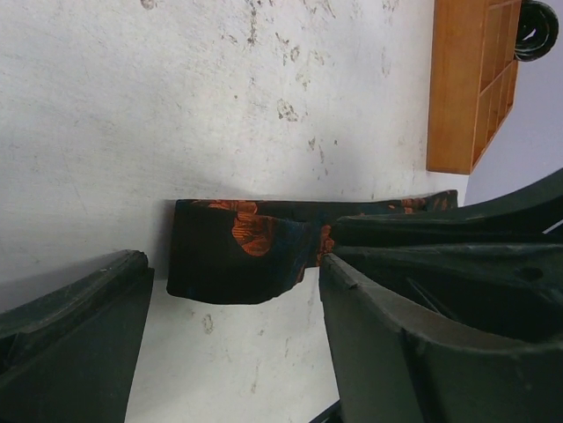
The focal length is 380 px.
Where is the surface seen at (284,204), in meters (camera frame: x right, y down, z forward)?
(0.001, -0.004, 0.225)

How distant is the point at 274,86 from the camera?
20.4 cm

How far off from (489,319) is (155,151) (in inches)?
6.12

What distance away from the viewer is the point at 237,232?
14.4 centimetres

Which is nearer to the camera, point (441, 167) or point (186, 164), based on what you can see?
point (186, 164)

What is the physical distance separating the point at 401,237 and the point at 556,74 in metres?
0.74

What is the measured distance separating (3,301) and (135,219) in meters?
0.05

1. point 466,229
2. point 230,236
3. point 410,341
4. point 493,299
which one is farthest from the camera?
point 466,229

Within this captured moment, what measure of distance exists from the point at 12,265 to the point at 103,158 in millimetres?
45

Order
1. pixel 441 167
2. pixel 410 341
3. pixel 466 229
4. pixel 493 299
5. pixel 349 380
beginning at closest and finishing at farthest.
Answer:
pixel 410 341, pixel 349 380, pixel 493 299, pixel 466 229, pixel 441 167

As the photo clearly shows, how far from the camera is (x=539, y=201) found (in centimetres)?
19.0

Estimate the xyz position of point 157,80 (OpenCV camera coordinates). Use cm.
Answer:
(-4.8, -5.0, 14.3)

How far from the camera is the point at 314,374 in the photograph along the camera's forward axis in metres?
0.31

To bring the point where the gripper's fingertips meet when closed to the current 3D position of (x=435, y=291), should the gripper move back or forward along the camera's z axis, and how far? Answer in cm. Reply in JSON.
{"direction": "forward", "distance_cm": 2.2}

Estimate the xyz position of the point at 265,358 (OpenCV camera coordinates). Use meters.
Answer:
(-0.011, 0.093, 0.240)

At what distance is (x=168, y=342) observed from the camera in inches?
6.63

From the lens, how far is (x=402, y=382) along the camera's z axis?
2.72 inches

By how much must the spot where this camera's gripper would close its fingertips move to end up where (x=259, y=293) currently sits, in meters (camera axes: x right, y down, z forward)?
(0.010, 0.014, 0.006)

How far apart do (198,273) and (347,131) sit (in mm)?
182

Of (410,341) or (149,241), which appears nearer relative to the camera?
(410,341)

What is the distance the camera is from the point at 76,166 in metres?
0.12

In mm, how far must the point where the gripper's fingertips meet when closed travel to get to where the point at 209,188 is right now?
43

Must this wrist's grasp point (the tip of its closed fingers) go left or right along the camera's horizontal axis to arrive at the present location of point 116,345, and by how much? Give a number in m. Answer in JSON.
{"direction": "left", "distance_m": 0.029}

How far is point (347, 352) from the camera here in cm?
10.8

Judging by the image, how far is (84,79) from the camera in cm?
11.9

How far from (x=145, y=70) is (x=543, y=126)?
31.85 inches
